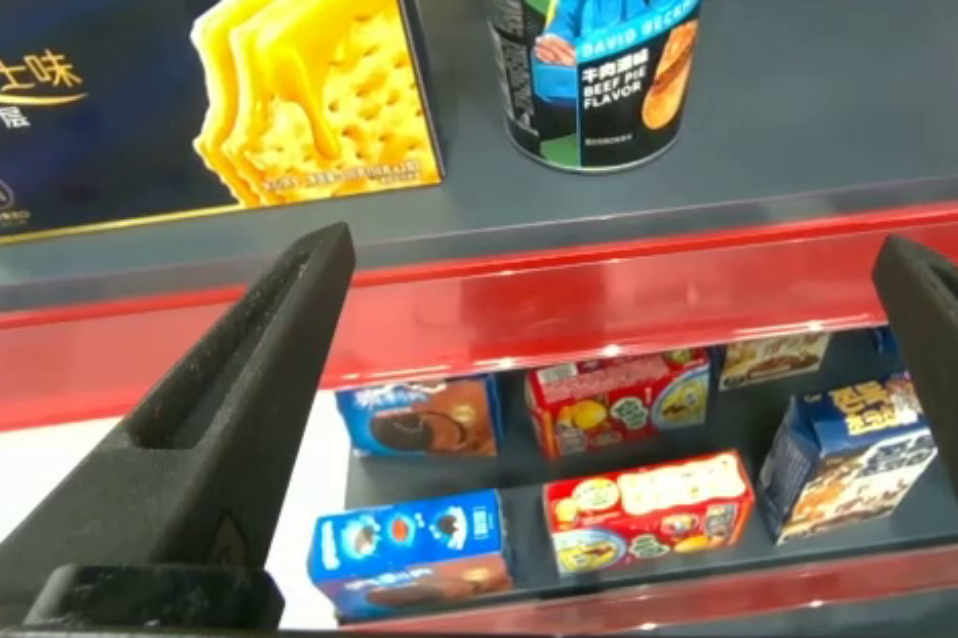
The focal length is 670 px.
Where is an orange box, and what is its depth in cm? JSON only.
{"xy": [634, 515], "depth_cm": 46.2}
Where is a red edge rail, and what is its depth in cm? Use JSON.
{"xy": [452, 316], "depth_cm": 21.4}
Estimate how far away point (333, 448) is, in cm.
57.8
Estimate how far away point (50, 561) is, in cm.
6.5
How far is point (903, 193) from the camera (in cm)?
21.9
